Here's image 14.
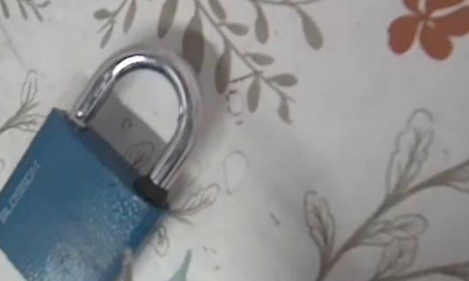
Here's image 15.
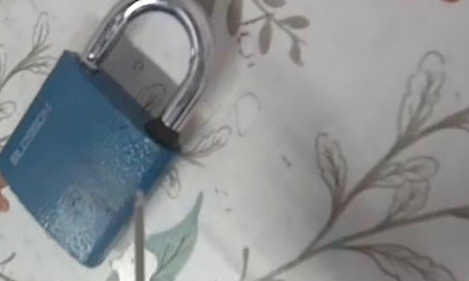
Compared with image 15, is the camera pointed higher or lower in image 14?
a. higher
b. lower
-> a.
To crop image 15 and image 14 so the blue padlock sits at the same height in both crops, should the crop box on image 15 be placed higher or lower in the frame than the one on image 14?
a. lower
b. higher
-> b.
